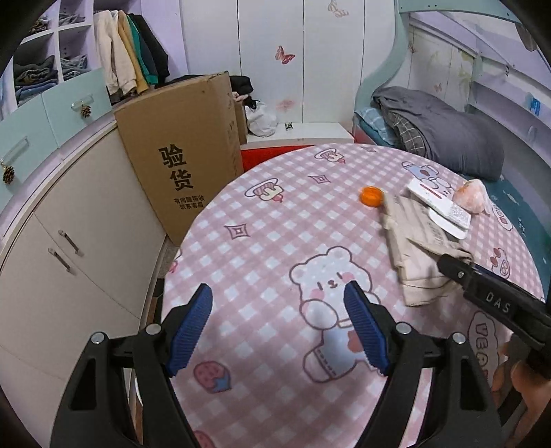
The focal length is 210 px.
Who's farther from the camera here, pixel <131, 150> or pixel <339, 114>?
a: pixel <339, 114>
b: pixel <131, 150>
a: pixel <339, 114>
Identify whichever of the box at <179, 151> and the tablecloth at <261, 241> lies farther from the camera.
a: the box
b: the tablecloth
a: the box
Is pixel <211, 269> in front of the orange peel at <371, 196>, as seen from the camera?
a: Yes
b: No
a: Yes
